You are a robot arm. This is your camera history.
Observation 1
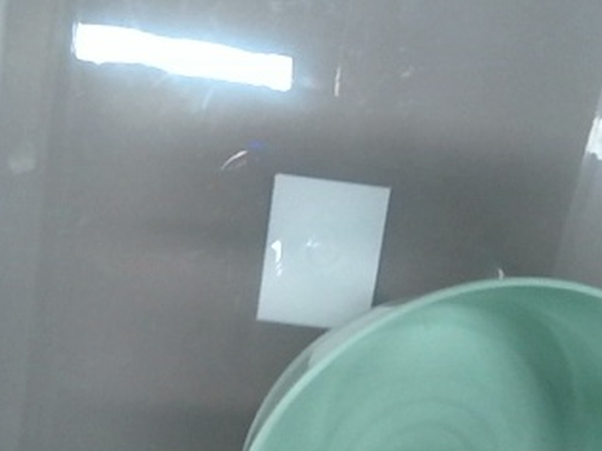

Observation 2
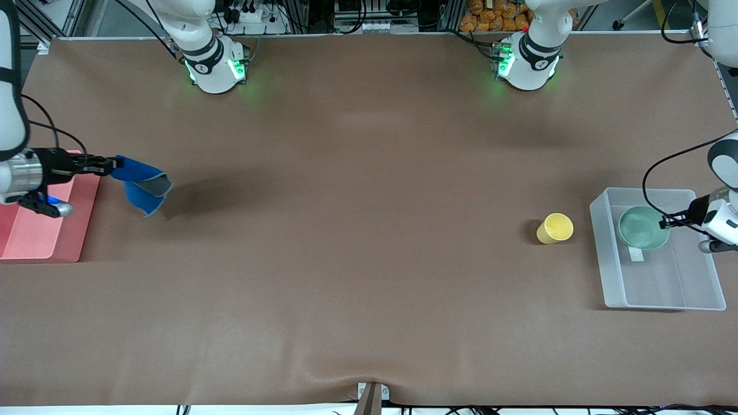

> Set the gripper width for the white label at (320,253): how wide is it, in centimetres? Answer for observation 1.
3.5 cm
